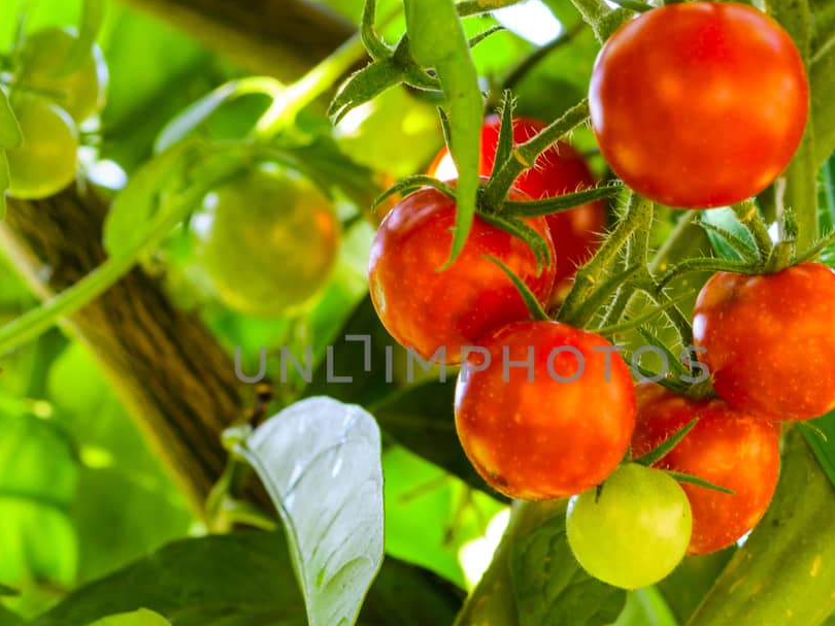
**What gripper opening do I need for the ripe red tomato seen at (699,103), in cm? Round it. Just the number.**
3

